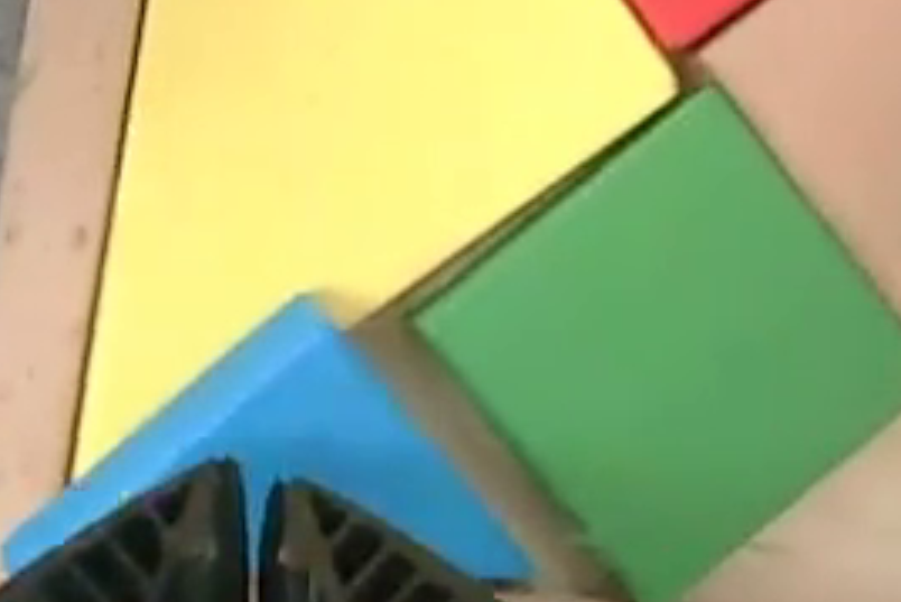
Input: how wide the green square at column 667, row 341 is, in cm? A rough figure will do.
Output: Best guess: 4 centimetres.
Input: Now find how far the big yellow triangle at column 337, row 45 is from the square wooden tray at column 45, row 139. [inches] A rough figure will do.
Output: Just about 1 inch.
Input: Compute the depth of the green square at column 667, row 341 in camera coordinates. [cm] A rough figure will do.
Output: That's 14 centimetres.
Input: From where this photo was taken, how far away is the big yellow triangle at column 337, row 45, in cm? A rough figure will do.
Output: The big yellow triangle at column 337, row 45 sits about 14 centimetres away.
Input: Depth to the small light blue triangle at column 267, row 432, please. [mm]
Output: Looks like 135 millimetres.
